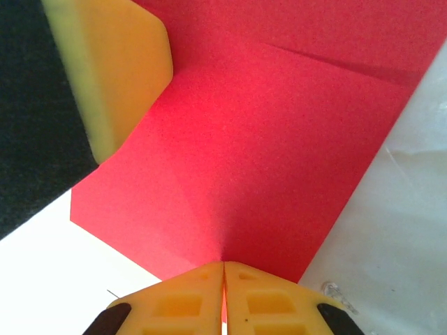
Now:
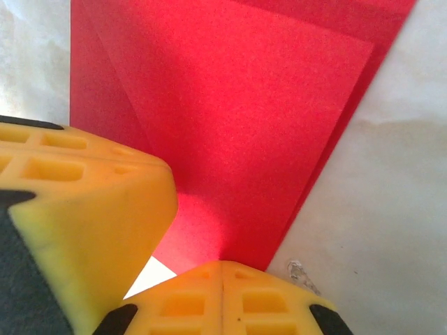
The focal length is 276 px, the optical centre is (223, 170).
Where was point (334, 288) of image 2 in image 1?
[371, 306]
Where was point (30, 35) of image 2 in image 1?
hidden
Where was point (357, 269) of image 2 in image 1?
[395, 287]
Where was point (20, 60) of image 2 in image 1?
hidden
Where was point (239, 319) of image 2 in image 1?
on the gripper
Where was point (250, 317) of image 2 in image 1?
on the gripper
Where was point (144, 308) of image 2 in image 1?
on the gripper
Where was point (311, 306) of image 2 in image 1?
on the gripper
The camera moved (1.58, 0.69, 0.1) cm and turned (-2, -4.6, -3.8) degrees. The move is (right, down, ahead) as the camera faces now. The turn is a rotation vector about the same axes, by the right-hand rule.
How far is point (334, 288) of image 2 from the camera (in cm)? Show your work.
Same point in image 1: (371, 306)
Lens distortion: small
With the camera's turn undone = (371, 306) rotated by (2, 4.6, 3.8) degrees = (388, 311)
Parallax in x = 388 - 334 = 54 px
Pixels from centre = 388 - 223 = 165 px
Depth = (focal length * move right - pixels from centre * move ahead) / parallax = (276 * 1.58 - 165 * 0.1) / 54 = (436.08 - 16.5) / 54 = 419.58 / 54 = 7.8 cm
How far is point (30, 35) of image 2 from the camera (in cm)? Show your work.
Same point in image 1: hidden, so can't triangulate
Depth by eye: about 10.9 cm
